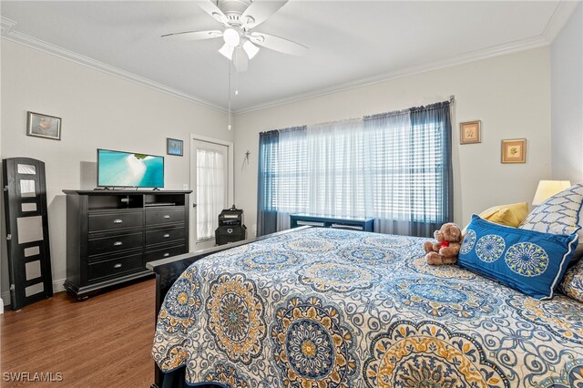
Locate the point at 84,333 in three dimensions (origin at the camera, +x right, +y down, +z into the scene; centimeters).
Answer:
(-165, 112, 197)

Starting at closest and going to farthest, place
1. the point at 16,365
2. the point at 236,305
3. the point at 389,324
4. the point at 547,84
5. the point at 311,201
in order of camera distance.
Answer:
the point at 389,324
the point at 236,305
the point at 16,365
the point at 547,84
the point at 311,201

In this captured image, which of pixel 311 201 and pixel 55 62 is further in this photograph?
pixel 311 201

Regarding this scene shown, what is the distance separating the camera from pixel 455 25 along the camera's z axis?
2.32m

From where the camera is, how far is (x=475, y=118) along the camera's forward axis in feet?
9.39

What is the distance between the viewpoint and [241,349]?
1103mm

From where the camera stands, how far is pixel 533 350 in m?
0.67

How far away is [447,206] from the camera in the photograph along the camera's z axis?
291 cm

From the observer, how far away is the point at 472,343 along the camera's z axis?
708mm

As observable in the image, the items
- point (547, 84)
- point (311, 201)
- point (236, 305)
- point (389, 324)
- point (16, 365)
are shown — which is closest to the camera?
point (389, 324)

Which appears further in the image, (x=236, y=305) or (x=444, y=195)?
(x=444, y=195)

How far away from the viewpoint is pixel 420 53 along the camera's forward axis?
2824 millimetres

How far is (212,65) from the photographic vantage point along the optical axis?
308cm

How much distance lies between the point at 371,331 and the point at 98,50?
3696 millimetres

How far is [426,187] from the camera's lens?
3.08 metres

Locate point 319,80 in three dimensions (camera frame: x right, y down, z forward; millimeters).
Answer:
(399, -1628, 3553)

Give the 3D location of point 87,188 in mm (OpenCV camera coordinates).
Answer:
(-2468, -61, 3000)

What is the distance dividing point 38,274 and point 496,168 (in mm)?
5015

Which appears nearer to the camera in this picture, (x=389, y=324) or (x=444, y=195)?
(x=389, y=324)

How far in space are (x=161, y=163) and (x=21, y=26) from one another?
177cm

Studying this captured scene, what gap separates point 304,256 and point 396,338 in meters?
0.78

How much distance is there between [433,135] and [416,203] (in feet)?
2.83

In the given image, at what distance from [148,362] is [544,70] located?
173 inches
